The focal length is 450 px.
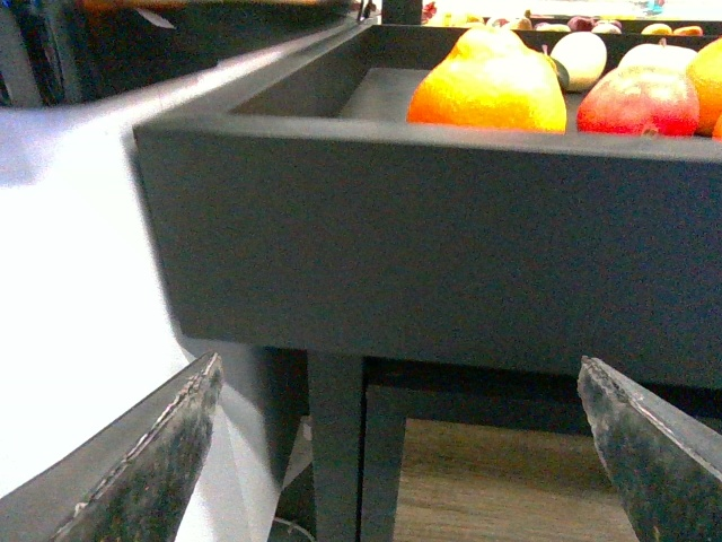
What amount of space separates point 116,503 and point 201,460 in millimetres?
27

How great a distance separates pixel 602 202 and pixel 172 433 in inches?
5.93

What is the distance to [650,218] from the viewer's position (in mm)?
156

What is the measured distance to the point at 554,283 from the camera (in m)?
0.17

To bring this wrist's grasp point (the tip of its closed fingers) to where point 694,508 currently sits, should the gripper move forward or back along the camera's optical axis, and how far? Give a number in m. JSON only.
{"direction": "back", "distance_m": 0.031}

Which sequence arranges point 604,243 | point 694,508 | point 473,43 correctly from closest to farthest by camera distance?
1. point 694,508
2. point 604,243
3. point 473,43

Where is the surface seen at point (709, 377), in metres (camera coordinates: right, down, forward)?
(0.145, 0.043, 0.185)

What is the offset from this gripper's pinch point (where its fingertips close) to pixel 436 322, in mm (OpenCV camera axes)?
(23, -2, 87)

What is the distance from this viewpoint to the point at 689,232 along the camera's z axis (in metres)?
0.16

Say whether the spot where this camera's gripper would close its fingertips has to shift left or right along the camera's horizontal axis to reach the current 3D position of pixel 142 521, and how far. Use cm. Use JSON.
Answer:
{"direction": "left", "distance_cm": 4.4}

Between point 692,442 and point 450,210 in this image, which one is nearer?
point 692,442

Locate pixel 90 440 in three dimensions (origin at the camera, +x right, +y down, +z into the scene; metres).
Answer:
(-0.042, 0.026, 0.070)

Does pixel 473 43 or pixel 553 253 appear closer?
pixel 553 253

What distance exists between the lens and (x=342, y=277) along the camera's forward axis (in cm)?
18.3

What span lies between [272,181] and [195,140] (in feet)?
0.10

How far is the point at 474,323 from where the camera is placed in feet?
0.61

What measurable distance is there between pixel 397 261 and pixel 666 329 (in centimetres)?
11.1

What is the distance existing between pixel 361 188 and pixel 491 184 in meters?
0.05

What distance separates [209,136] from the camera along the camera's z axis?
160 mm

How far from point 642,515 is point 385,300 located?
0.12 m

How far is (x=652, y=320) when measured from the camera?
0.18m

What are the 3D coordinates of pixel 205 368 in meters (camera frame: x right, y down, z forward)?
(-0.031, 0.019, 0.091)

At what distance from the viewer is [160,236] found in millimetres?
183

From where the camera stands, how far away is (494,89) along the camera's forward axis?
223 mm

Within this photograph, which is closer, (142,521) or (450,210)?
(142,521)

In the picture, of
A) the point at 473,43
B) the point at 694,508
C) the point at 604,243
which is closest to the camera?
the point at 694,508

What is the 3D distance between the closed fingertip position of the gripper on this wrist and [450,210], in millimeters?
80
